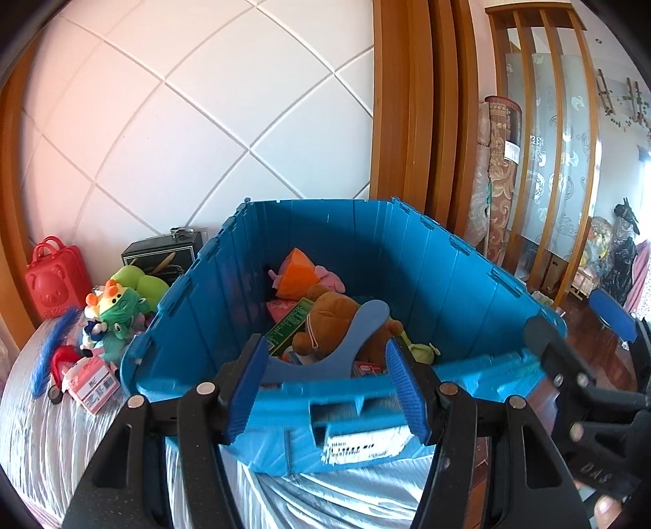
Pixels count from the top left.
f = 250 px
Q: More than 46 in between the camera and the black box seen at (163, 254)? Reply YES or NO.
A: NO.
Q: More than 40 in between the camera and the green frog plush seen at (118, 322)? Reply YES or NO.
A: NO.
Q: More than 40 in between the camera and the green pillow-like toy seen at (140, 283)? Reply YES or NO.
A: NO.
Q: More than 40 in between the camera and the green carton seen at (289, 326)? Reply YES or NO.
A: NO.
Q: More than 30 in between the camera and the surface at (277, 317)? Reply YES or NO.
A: NO.
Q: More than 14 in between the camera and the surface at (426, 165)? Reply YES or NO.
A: YES.
